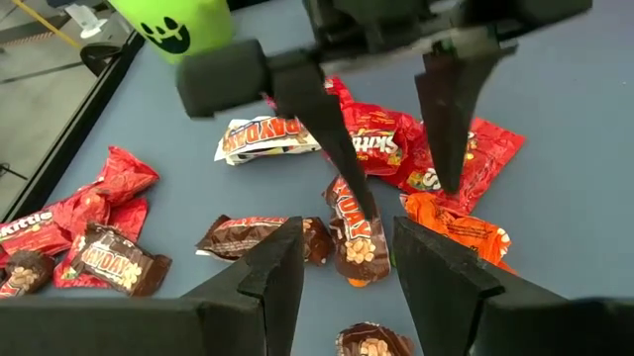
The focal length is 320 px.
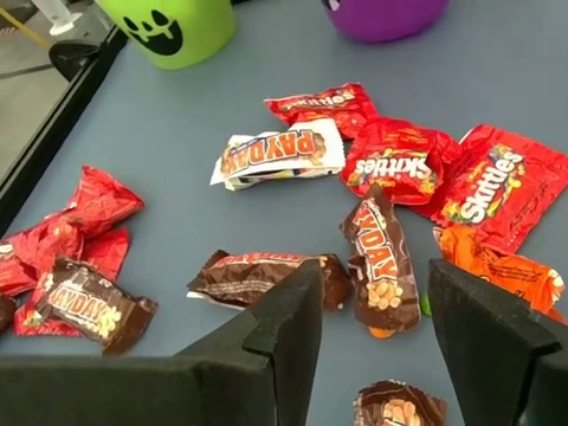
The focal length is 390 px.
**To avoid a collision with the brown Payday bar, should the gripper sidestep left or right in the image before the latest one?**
Right.

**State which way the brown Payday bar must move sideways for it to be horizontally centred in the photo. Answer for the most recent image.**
Right.

